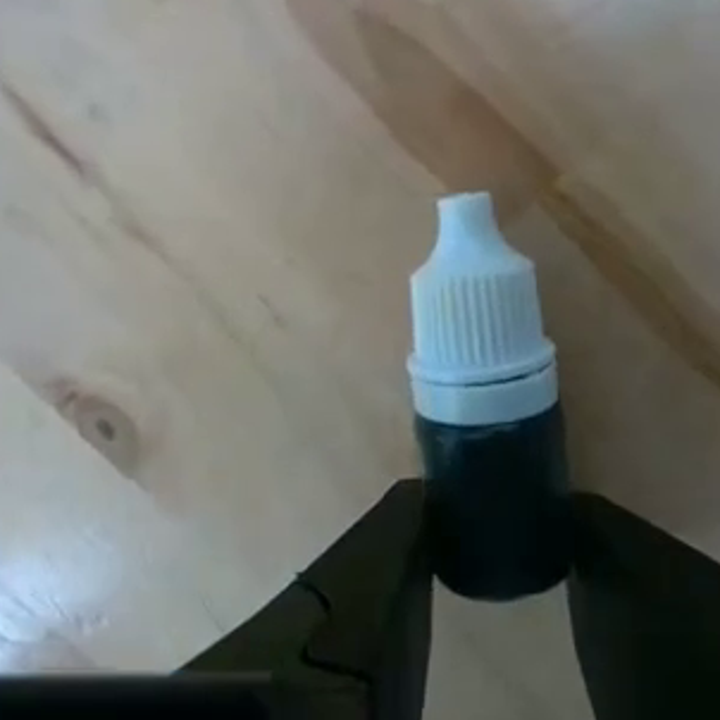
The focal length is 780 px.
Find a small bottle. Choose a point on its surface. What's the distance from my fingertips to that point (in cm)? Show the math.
Where the fingertips would meet: pixel (500, 516), depth ≈ 11.0 cm
Small bottle: pixel (482, 351), depth ≈ 8.5 cm
Ahead = object depth − fingertip depth = 8.5 − 11.0 = -2.5 cm
Right of the fingertips ≈ -0.4 cm
Down from the fingertips ≈ -2.2 cm
Total distance = √(ahead² + right² + down²) = √((-2.5)² + (-0.4)² + (-2.2)²) = 3.4 cm
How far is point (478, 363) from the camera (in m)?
0.085
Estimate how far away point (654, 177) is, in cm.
9.0
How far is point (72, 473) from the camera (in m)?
0.112
